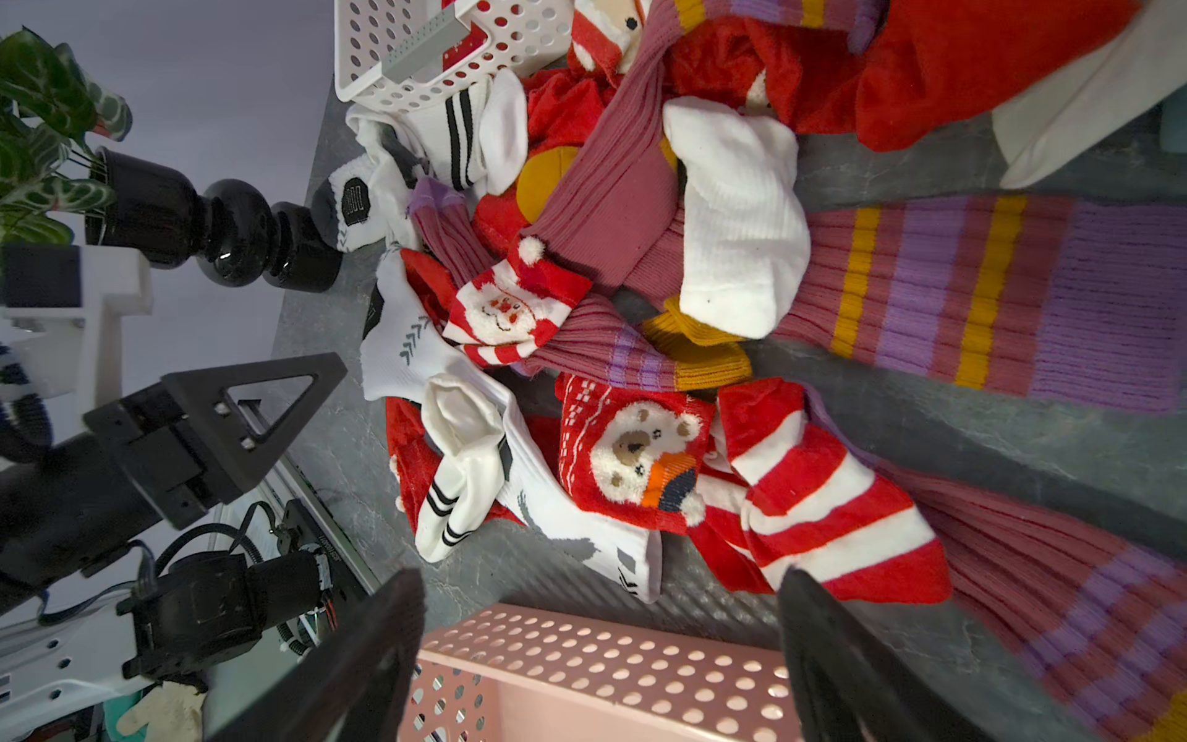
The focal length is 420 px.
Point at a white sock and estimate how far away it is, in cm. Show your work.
Position in the image: (748, 245)
Opposite edges: (729, 109), (750, 337)
Span in pixels = √((750 - 729)² + (337 - 109)²) = 229 px
Actual span ≈ 10.8 cm
Distance from the camera = focal length × actual span / span in pixels = 420 × 10.8 / 229 = 19.8 cm
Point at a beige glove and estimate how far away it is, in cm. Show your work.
Position in the image: (167, 709)
Opposite edges: (129, 710), (201, 714)
Span in pixels = √((201 - 129)² + (714 - 710)²) = 72 px
Actual span ≈ 11.8 cm
Distance from the camera = focal length × actual span / span in pixels = 420 × 11.8 / 72 = 68.8 cm
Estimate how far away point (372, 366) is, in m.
0.33
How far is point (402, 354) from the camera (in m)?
0.32
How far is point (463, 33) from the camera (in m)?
0.27
